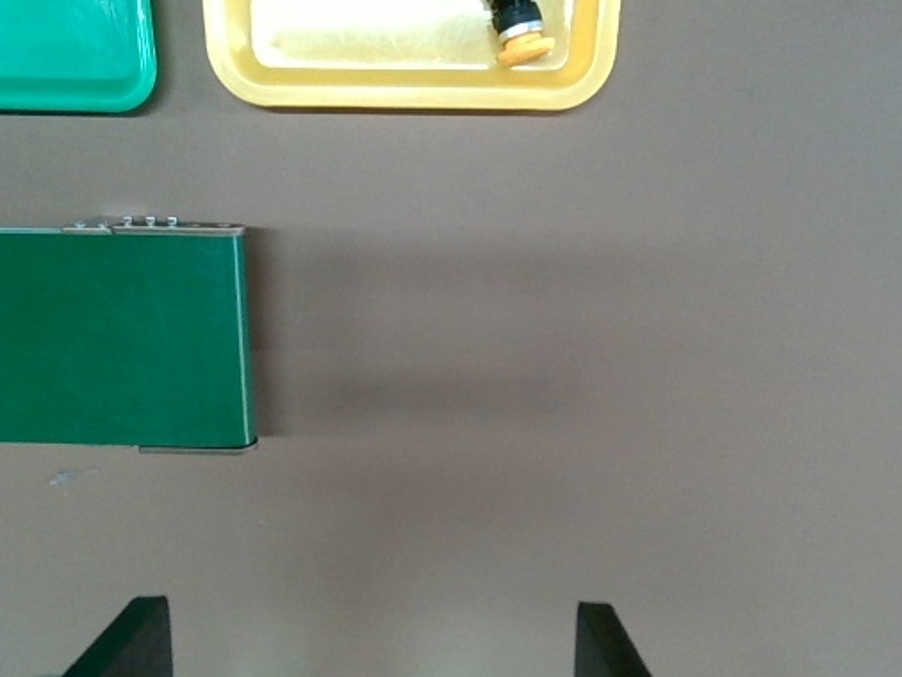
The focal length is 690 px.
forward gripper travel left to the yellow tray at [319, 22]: 33 centimetres
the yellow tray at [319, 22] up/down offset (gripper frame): up: 26 centimetres
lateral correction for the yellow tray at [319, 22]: left
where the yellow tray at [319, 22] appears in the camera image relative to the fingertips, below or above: above
